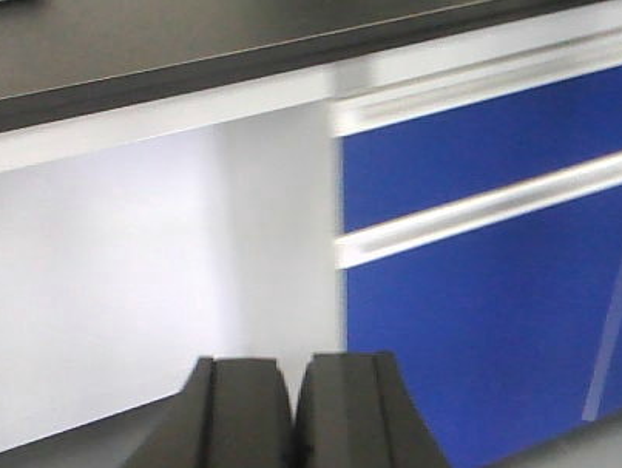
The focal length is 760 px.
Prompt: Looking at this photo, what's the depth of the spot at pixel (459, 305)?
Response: 81.9 centimetres, roughly.

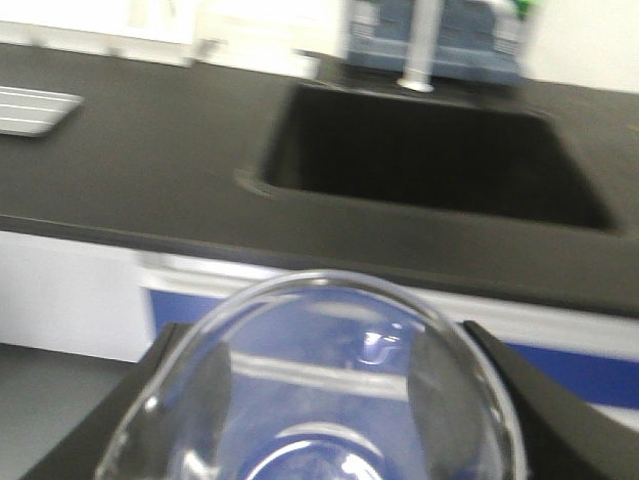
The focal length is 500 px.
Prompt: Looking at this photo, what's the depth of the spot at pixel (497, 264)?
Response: 62.4 centimetres, roughly.

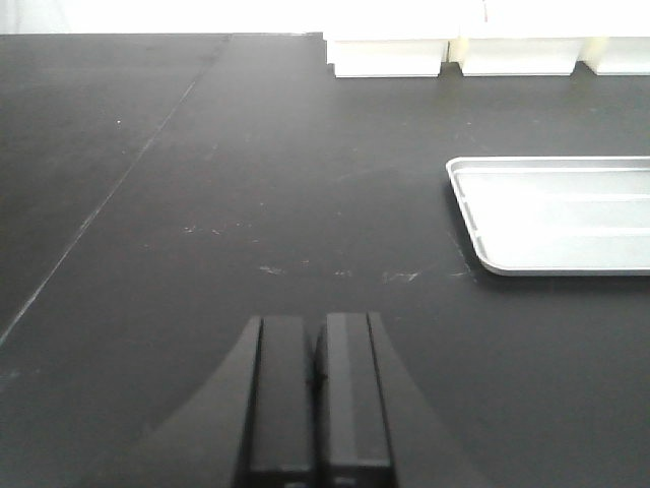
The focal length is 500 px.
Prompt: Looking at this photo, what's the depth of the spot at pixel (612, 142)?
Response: 46.8 centimetres, roughly.

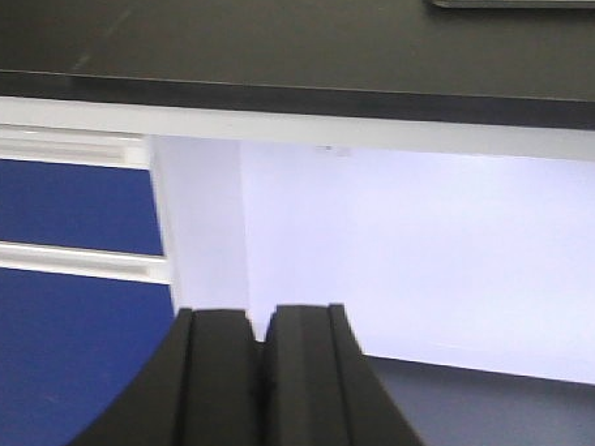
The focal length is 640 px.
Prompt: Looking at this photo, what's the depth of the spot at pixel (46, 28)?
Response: 58.2 centimetres, roughly.

